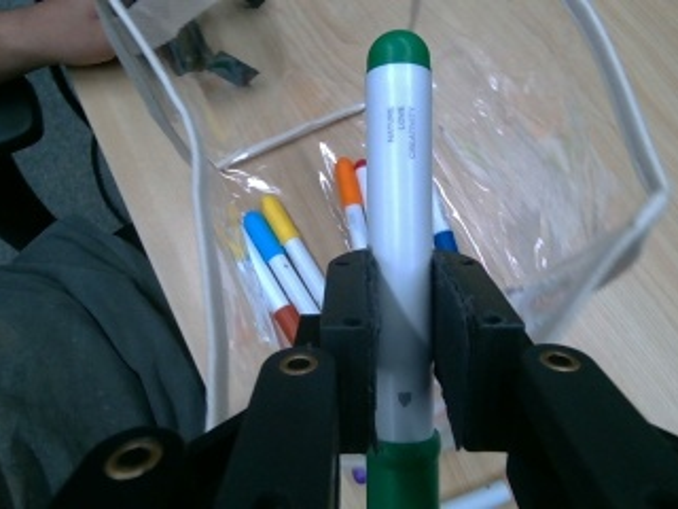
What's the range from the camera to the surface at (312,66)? approx. 17.2 in
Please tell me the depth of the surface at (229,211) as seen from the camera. approx. 15.5 in
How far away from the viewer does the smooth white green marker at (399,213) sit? approx. 4.2 in
